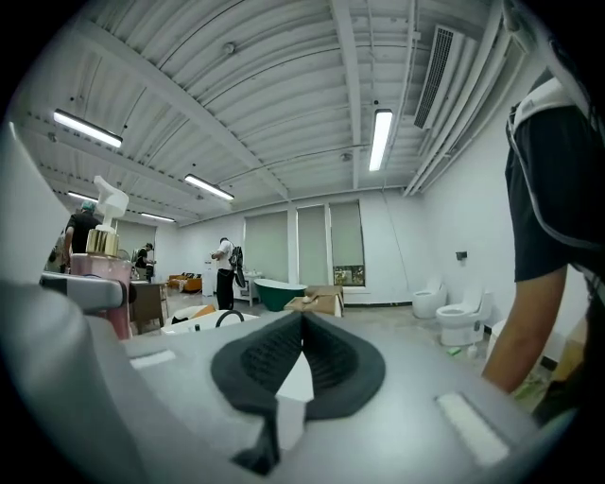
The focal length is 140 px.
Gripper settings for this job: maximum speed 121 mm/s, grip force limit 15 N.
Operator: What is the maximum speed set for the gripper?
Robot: 121 mm/s
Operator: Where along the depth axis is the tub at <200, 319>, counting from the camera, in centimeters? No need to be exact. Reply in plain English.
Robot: 117 cm.
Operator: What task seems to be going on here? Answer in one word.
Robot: Grasping
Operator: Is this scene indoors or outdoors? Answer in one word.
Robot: Indoors
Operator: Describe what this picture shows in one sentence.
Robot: A fisheye view over a gripper with black jaws shows a pink pump bottle on the left, a person's arm on the right, and a large white room with toilets, a green bathtub and several people in the background.
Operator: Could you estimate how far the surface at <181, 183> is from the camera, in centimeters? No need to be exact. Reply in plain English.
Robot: That's 266 cm.
